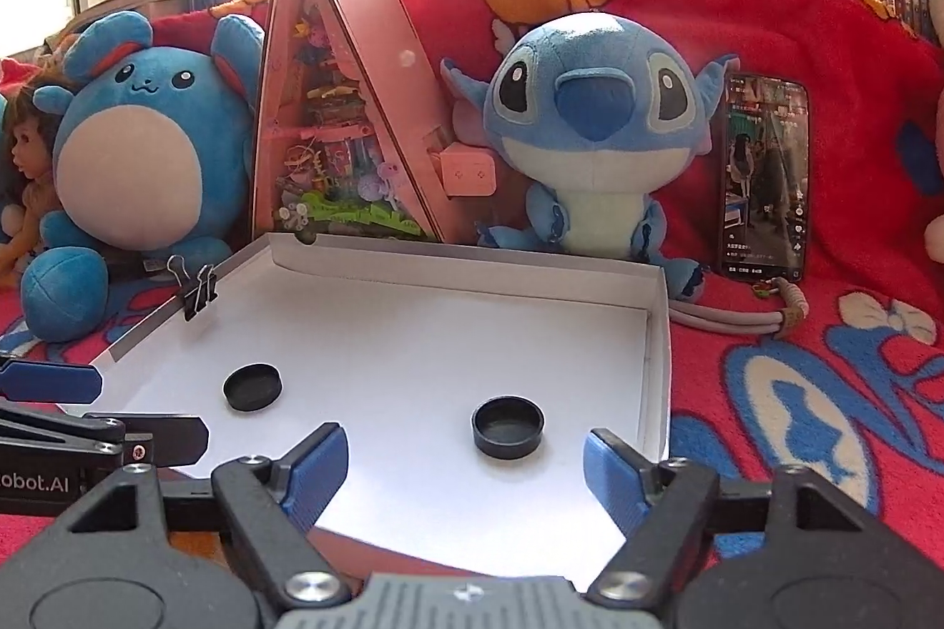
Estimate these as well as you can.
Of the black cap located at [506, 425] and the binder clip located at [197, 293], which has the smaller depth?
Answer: The black cap.
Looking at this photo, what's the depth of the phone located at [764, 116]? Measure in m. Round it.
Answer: 0.35 meters.
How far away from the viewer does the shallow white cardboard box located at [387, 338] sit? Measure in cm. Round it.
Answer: 33 centimeters.
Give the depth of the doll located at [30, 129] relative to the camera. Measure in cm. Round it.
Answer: 37 centimeters.
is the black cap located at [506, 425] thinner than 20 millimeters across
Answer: No.
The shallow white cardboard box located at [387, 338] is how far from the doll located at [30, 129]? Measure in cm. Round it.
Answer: 43 centimeters.
